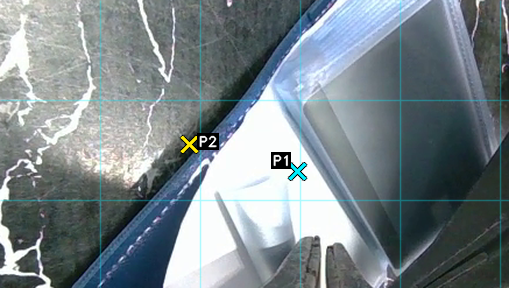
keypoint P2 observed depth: 13.4cm
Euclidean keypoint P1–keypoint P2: 3.3cm
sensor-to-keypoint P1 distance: 14.7cm
